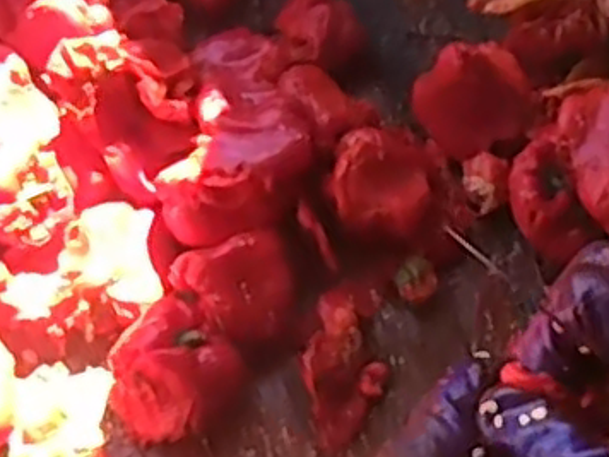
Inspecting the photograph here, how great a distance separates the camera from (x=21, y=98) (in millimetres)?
852

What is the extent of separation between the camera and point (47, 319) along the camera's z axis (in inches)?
32.27

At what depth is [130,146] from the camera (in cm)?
89.1

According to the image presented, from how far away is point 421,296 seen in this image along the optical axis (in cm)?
84.6

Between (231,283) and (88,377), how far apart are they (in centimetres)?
15.2

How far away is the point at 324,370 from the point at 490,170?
0.236m

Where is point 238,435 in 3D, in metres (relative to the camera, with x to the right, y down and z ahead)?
(-0.053, 0.167, 0.798)

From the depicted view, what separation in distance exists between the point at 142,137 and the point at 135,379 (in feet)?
0.785

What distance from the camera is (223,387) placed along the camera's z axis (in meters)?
0.776

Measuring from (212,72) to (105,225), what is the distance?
0.562ft

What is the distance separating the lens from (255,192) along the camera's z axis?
2.616 ft

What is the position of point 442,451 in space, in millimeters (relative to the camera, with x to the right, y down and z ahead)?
(46, 75, 331)

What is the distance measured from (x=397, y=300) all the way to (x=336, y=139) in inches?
5.97

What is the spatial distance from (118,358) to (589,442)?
52.4 cm

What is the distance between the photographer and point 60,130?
86.9 centimetres

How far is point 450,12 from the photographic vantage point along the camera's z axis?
1.016 metres

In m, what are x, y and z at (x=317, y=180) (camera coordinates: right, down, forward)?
(0.011, -0.043, 0.853)

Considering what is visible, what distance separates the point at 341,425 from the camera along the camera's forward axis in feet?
2.628
